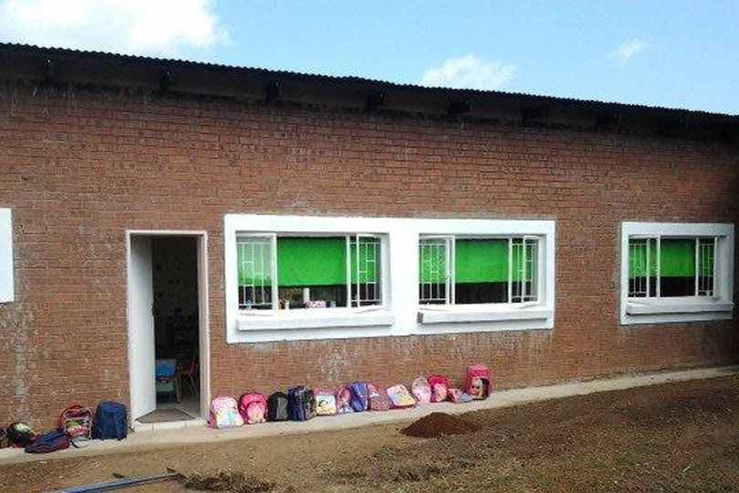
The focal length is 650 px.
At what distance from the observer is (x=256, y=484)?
6141 mm

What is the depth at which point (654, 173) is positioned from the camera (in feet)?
37.4

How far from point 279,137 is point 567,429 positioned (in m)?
5.27

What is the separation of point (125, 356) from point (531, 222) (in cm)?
633

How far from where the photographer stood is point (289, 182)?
8969 millimetres

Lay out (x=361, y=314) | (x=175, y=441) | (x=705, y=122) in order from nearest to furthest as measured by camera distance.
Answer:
(x=175, y=441), (x=361, y=314), (x=705, y=122)

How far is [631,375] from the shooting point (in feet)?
37.0

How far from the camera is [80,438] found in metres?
7.76

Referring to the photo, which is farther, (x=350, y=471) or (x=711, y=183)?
(x=711, y=183)

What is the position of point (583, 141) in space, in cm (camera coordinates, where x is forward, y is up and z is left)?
(1084, 174, -356)

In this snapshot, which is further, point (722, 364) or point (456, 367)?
point (722, 364)

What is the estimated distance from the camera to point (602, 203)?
10984mm

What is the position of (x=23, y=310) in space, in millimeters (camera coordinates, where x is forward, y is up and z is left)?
(7766, -767, 4131)

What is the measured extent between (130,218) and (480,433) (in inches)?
200

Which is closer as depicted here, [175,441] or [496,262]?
[175,441]

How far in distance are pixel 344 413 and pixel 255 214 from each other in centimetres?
303

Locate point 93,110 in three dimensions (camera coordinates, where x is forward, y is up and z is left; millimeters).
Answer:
(8039, 1673, 3409)

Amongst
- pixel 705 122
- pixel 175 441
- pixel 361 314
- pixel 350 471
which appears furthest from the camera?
pixel 705 122

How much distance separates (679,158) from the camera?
11641mm

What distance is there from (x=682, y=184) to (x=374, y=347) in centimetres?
648

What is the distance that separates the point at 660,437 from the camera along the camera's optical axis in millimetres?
7398

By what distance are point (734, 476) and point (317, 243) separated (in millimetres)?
5673

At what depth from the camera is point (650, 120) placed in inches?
438
